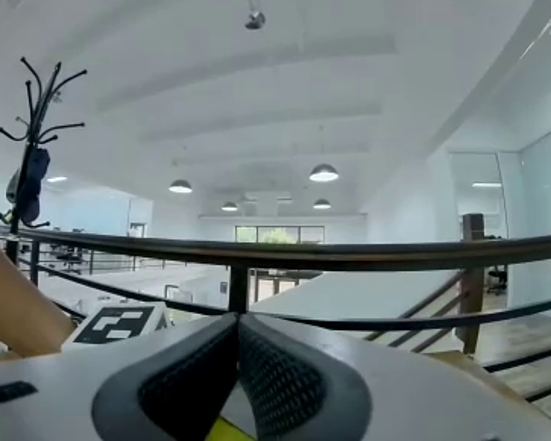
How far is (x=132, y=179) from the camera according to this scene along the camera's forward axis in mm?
6775

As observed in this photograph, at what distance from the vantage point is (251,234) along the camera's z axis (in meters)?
8.02

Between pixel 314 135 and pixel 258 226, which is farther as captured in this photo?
pixel 258 226

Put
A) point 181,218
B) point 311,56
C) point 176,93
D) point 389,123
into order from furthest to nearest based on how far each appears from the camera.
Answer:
point 181,218, point 389,123, point 176,93, point 311,56

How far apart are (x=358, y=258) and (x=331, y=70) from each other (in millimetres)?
4068

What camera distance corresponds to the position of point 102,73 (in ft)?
10.16

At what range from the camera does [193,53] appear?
10.094ft

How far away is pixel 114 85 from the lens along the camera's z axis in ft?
11.49

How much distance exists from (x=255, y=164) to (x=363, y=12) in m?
4.81

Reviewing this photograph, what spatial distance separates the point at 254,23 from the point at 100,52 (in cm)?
301.4

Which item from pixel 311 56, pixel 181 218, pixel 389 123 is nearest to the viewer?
pixel 311 56

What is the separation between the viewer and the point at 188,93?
160.37 inches

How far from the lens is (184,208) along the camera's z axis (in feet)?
25.62

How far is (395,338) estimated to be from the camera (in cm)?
206.7

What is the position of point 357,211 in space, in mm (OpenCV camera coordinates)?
(2716, -277, 7541)

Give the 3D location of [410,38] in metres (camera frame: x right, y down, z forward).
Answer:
(2.017, -2.477, 2.507)

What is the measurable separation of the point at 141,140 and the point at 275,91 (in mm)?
4258

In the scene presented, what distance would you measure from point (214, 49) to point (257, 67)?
2.696 ft

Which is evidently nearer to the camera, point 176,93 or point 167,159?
point 176,93

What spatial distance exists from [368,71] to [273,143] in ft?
10.04

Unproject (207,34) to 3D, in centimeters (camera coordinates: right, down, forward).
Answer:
(-93.7, -281.3, 269.8)

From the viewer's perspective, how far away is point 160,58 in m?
3.04

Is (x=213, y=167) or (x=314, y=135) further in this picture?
(x=213, y=167)
